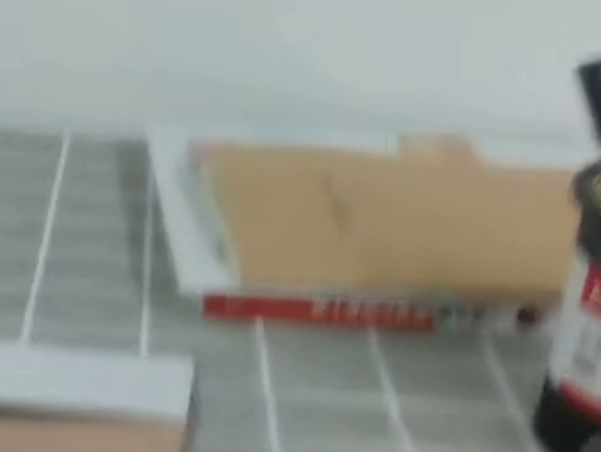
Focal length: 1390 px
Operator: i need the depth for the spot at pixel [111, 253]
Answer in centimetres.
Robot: I'd estimate 62.8 centimetres.
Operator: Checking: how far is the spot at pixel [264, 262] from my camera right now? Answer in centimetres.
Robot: About 58.1 centimetres.
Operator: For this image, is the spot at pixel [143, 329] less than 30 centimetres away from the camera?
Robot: no
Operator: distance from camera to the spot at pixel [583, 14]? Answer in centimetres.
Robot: About 76.9 centimetres from the camera.
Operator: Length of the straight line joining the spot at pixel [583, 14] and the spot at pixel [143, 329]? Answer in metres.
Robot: Straight line: 0.336 metres.
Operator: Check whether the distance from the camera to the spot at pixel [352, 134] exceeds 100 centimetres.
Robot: no
